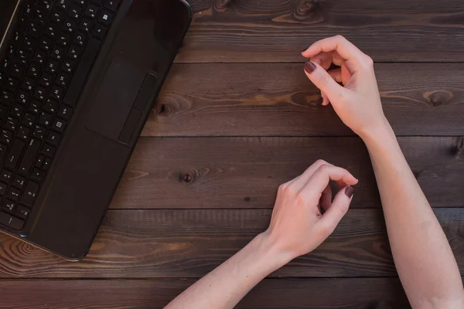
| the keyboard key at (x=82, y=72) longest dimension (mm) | 94 |
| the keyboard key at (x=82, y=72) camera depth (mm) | 862 |
